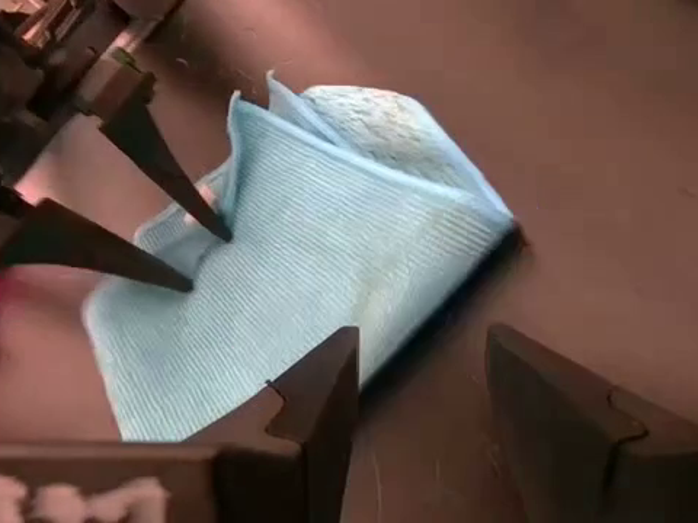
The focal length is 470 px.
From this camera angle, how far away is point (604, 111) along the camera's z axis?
0.157m

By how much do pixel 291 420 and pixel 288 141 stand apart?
178 millimetres

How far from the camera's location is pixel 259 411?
2.58 inches

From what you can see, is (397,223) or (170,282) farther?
(170,282)

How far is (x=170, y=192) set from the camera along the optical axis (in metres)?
0.210

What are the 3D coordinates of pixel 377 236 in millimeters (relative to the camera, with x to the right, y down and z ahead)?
(11, -10, 179)

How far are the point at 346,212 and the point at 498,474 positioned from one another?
0.109 meters

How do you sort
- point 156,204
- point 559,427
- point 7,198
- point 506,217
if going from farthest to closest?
point 156,204
point 7,198
point 506,217
point 559,427

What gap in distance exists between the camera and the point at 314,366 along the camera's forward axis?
0.267 feet

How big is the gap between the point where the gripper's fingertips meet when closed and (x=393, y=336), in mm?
55

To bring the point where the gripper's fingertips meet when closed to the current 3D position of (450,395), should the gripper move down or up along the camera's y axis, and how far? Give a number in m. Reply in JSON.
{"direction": "down", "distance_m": 0.025}

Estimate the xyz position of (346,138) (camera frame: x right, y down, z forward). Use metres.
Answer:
(-0.001, -0.054, 0.206)

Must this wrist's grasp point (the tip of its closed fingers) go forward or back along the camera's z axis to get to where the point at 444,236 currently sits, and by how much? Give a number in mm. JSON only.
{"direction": "forward", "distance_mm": 53}

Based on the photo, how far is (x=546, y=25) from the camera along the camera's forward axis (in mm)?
182

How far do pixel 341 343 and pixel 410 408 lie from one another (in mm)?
78

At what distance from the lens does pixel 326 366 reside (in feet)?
0.266

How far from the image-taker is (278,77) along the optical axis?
0.267 meters

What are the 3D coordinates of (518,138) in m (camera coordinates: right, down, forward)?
(0.063, -0.046, 0.171)

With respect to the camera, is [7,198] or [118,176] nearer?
[7,198]

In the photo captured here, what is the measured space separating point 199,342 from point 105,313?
76 mm

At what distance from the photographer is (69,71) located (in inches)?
7.26

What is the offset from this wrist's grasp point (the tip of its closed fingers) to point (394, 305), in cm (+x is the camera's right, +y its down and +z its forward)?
(-0.1, -0.4, 5.6)

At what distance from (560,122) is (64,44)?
0.188 m

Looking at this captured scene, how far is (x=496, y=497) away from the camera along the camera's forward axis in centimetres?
13.6

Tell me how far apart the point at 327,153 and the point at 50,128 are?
107 millimetres

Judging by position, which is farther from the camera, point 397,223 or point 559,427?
point 397,223

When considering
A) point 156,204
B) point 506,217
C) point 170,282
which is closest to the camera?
point 506,217
